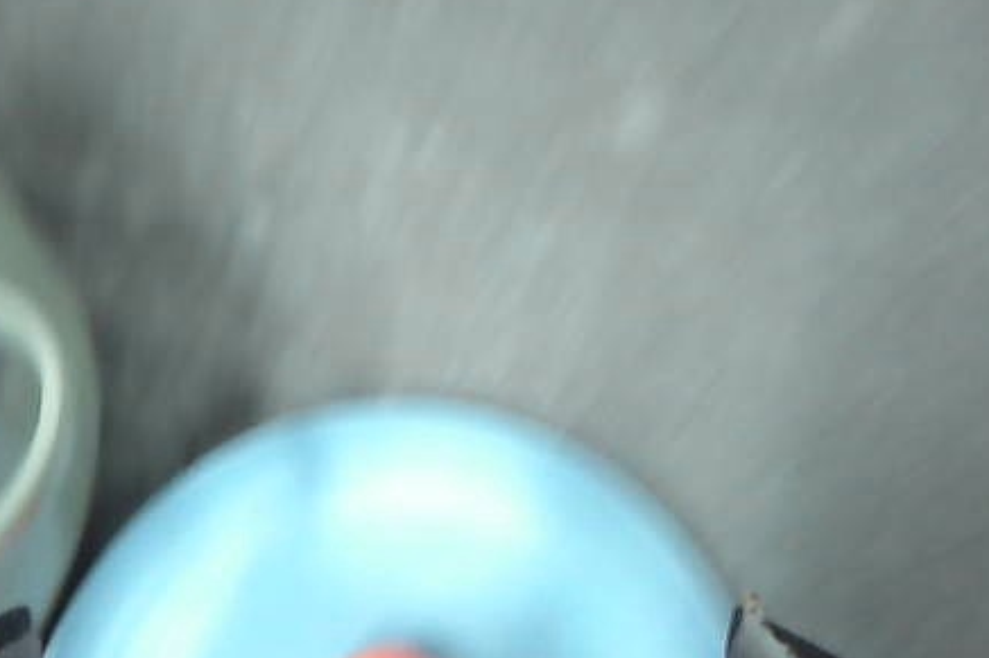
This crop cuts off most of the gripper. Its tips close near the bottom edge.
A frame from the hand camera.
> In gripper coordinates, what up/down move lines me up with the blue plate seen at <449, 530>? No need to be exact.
Down: 7cm
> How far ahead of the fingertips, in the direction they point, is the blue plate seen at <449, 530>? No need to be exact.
17cm
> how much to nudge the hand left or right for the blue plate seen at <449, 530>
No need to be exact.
Right: 2cm
